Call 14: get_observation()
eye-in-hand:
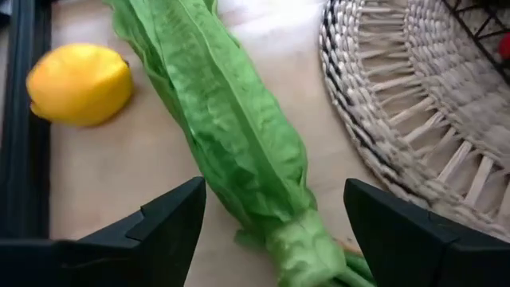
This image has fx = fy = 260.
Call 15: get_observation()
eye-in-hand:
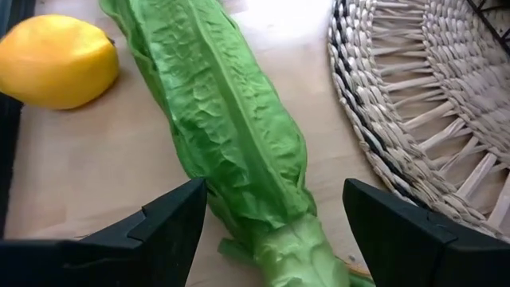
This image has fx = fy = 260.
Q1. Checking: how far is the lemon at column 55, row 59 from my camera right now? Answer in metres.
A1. The camera is 0.146m from the lemon at column 55, row 59.

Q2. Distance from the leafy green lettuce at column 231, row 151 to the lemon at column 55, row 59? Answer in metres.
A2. They're about 0.123m apart.

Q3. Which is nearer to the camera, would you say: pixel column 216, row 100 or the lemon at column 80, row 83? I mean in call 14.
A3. Looks like pixel column 216, row 100.

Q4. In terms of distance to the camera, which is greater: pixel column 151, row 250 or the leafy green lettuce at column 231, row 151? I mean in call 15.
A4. It's the leafy green lettuce at column 231, row 151.

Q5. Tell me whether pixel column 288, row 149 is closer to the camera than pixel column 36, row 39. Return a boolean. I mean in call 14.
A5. true

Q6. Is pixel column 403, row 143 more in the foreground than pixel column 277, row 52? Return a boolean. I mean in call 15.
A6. true

